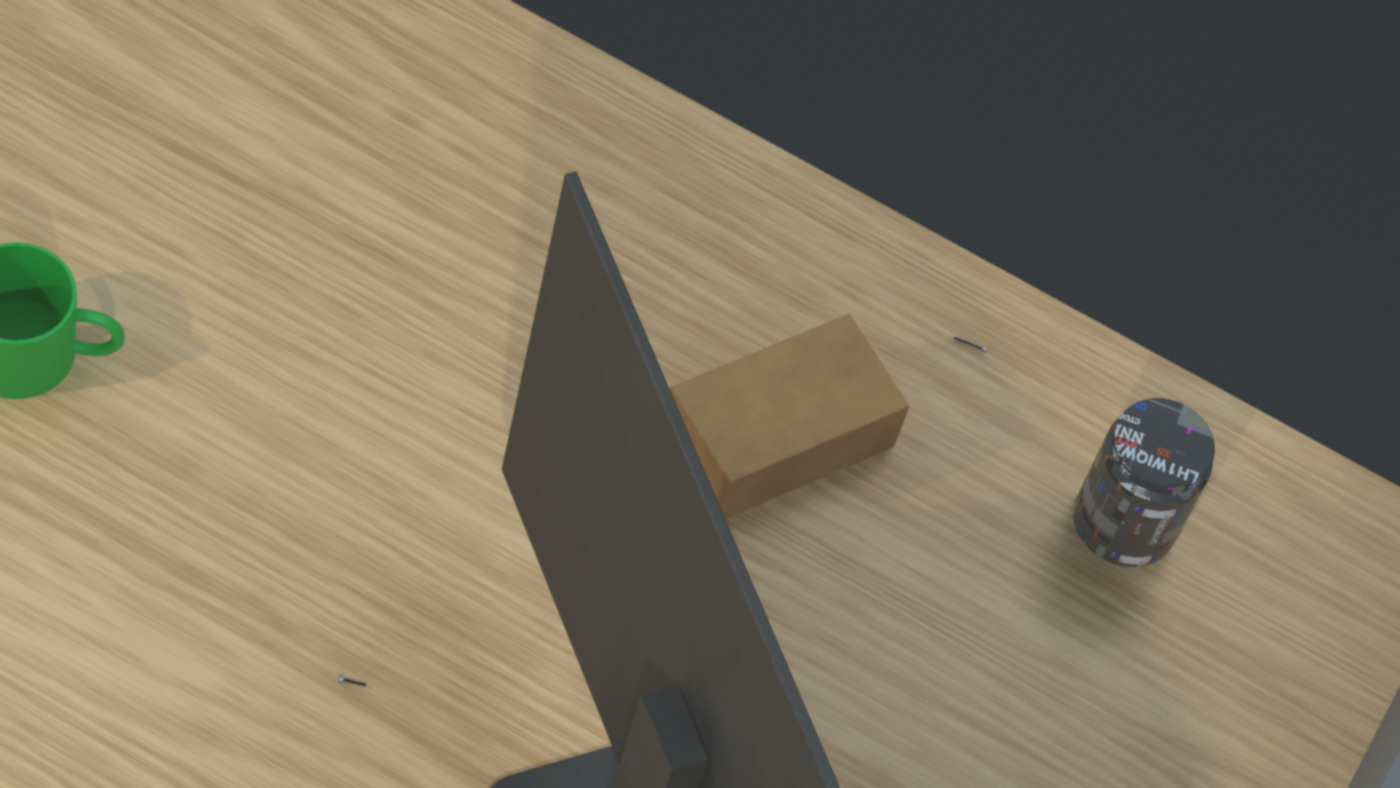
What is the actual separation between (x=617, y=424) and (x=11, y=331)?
1.967ft

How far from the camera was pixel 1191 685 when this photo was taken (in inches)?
109.11

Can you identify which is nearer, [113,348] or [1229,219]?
[113,348]

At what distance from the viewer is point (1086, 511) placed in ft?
9.16

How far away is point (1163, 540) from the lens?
9.125 feet

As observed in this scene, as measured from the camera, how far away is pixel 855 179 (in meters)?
3.97

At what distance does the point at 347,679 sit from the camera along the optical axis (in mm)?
2666

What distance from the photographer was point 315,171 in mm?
2887

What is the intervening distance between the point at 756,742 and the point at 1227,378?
5.678 feet

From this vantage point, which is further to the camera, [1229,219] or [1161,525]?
[1229,219]

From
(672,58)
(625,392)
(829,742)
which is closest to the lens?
(625,392)

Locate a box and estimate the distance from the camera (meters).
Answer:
(790, 414), 2.766 meters

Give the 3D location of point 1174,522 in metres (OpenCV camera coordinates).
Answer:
(0.348, 0.094, 2.759)

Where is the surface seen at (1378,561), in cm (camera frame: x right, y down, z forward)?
(51.4, 12.7, 285.1)

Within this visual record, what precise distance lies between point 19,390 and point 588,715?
0.48m

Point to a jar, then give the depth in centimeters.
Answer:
(1144, 482), 271.4 centimeters

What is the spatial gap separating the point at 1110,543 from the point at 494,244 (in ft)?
1.71

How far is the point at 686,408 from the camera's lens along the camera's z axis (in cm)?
275.5

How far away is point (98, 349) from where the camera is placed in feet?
9.02
